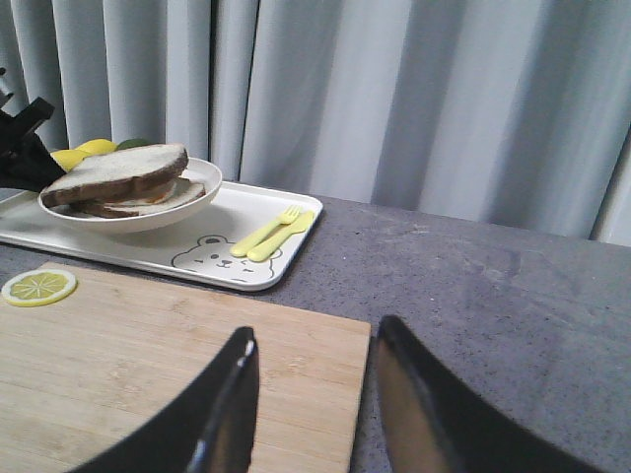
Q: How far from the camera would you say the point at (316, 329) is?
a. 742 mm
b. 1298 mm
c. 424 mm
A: c
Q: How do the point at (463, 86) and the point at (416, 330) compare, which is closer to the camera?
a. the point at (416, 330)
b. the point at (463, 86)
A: a
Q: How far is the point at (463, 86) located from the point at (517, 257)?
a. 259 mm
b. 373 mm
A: a
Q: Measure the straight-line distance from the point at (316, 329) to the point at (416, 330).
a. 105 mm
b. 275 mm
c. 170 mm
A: a
